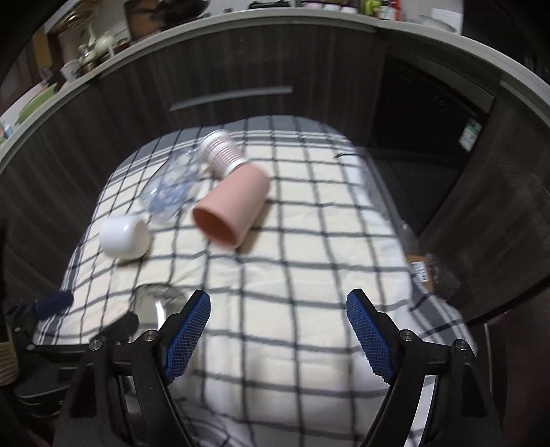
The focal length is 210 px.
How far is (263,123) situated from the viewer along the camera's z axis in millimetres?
464

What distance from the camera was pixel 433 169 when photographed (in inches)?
19.51

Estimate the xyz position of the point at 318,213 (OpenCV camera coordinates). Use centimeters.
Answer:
(5.8, -3.3, 30.3)

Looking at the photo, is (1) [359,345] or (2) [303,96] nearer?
(1) [359,345]

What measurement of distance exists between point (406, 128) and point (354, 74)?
13.95 inches

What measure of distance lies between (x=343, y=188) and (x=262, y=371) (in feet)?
0.946

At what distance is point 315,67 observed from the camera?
68.3 cm

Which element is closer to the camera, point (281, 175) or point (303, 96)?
point (281, 175)

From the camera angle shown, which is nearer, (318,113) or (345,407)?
(345,407)

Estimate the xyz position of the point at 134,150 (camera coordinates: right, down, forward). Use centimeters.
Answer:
(-84.6, -50.7, 96.4)

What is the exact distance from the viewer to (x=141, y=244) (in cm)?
25.9

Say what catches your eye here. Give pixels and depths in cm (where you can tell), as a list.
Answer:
- glass [156,303]
- cardboard box [421,270]: 47.3 cm

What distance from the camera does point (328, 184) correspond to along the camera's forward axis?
0.336 metres

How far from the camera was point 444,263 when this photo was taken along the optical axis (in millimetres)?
477

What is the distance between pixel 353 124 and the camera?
91.4 centimetres

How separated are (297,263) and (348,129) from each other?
95.5cm

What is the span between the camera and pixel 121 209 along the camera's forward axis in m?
0.338

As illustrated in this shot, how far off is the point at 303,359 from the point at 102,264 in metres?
0.344
